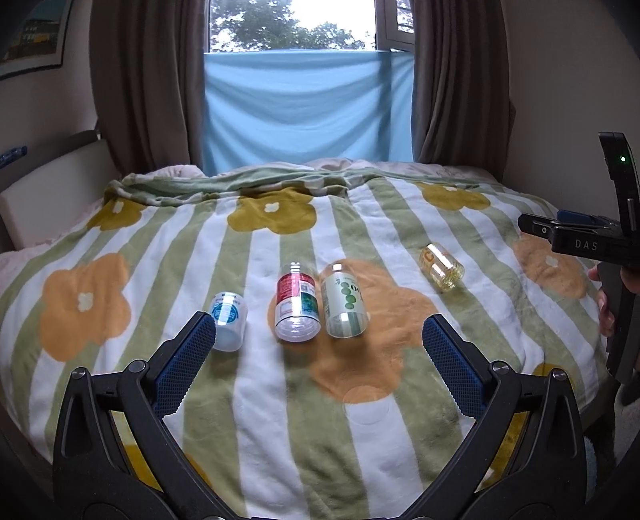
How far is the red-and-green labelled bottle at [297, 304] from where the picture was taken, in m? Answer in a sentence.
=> In this image, the depth of the red-and-green labelled bottle at [297, 304] is roughly 0.33 meters.
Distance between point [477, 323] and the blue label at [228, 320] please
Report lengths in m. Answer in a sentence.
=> A straight line from point [477, 323] to the blue label at [228, 320] would be 0.39 meters long.
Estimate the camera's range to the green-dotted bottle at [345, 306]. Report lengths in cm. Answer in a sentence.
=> The range from the camera to the green-dotted bottle at [345, 306] is 33 centimeters.
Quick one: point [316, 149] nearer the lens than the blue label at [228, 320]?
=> no
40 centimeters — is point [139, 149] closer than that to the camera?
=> no
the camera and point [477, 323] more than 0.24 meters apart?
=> yes
